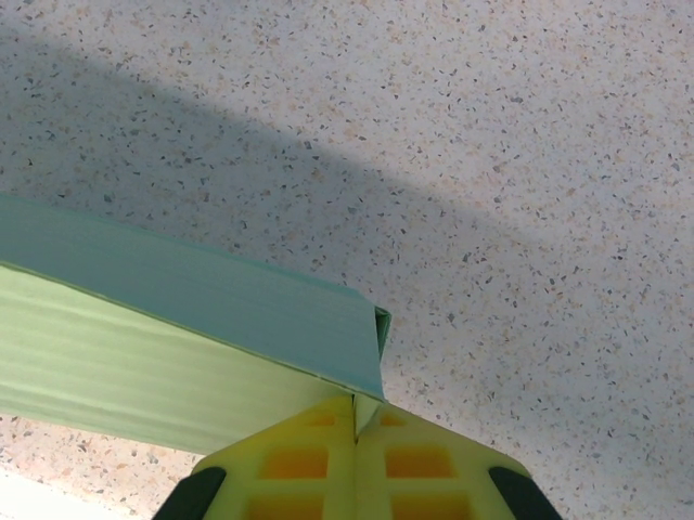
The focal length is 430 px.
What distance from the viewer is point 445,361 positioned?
0.674 ft

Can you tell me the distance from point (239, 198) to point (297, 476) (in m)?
0.156

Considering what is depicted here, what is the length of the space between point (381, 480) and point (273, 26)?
231 mm

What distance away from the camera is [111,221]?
0.187 m

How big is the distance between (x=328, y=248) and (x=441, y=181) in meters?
0.070

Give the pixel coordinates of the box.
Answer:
[184, 325]

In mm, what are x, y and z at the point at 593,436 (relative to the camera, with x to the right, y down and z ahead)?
(122, 85, 209)

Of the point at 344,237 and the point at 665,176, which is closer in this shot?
the point at 344,237

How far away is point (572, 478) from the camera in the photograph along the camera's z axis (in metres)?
0.204

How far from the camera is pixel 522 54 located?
9.51 inches

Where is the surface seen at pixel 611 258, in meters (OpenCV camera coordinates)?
(0.141, -0.003, 0.227)

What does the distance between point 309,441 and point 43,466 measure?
16.7 centimetres

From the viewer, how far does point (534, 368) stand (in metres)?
0.211

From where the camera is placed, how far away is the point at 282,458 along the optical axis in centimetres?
7.1

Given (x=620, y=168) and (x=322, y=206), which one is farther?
(x=620, y=168)

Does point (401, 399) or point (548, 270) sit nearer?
point (401, 399)

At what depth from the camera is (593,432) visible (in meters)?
0.209

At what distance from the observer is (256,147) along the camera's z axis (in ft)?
0.691
